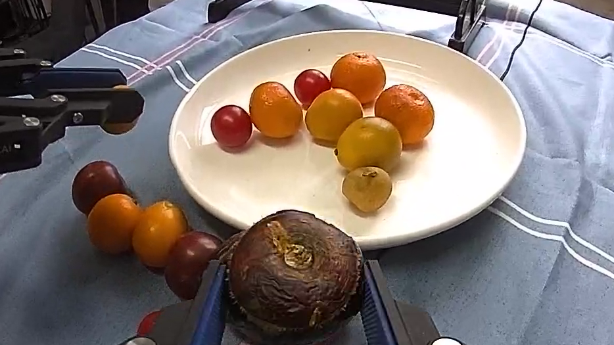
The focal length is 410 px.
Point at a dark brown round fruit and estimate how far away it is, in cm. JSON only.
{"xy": [294, 269], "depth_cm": 11.0}
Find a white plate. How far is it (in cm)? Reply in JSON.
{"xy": [473, 150], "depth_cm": 26.7}
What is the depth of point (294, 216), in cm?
12.2
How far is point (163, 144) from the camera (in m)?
0.327
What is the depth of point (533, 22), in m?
0.443
